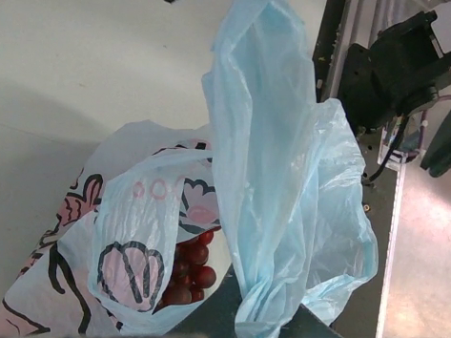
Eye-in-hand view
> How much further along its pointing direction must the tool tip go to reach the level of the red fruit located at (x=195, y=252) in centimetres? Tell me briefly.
Roughly 10.7 cm ahead of the tips.
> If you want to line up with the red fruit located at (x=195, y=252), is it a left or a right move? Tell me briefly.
Should be left.
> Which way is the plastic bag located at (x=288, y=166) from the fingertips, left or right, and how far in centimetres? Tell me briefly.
0.8 cm right.
